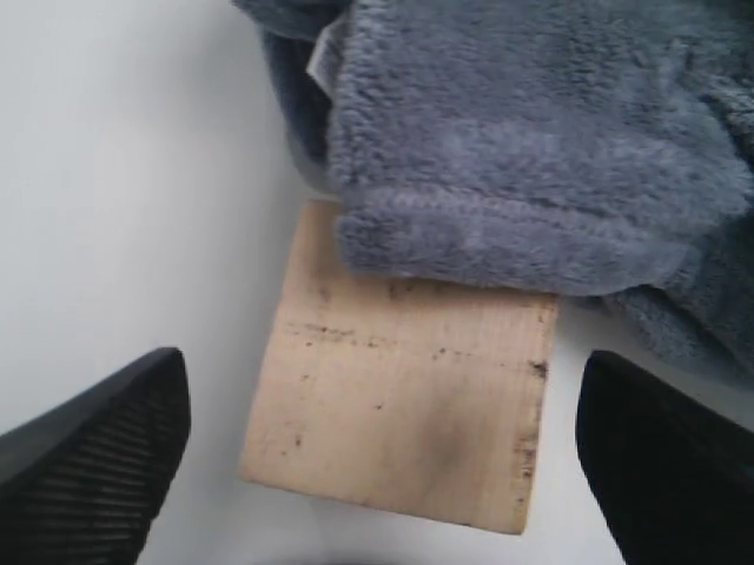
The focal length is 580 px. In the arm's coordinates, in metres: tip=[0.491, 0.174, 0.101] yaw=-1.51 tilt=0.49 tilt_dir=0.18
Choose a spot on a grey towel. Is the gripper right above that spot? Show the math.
Grey towel: at (518, 154)
Where the gripper would land: (385, 410)
Gap right in the picture ≈ 0.030 m
Gap up in the picture ≈ 0.060 m
Picture right, in the arm's axes = (cos(yaw), sin(yaw)) = (cos(-1.51), sin(-1.51)) = (0.061, -0.998)
Picture up, in the arm's axes = (-sin(yaw), cos(yaw)) = (0.998, 0.061)
Move = gap right · picture right + gap up · picture up = 0.030 · (0.061, -0.998) + 0.060 · (0.998, 0.061) = (0.062, -0.026) m
Goal = tip + move = (0.491, 0.174) + (0.062, -0.026) = (0.553, 0.148) m
Distance to move = √(0.062² + (-0.026)²) = 0.067 m
Lined up (within 0.02 m)? 0.067 ≥ 0.02, so no
